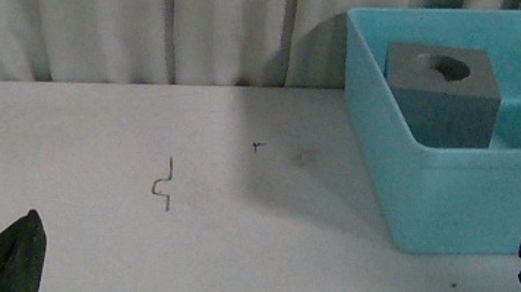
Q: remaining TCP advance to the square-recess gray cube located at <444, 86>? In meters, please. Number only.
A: 0.338
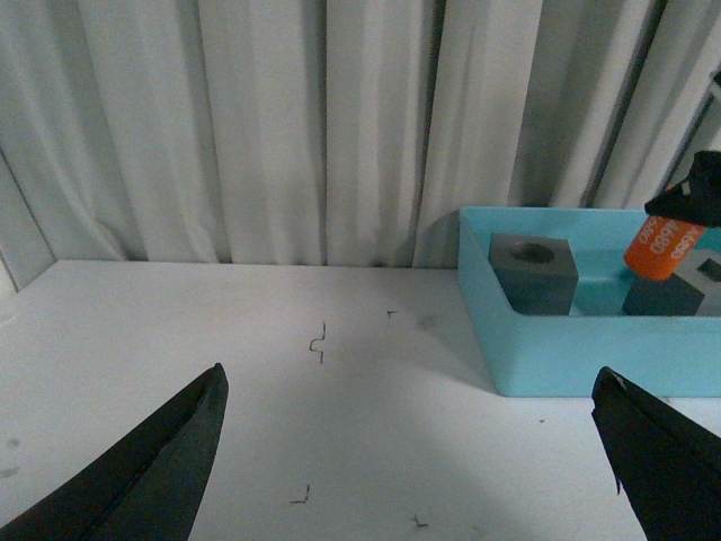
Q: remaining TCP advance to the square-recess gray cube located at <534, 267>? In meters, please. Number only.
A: 0.338
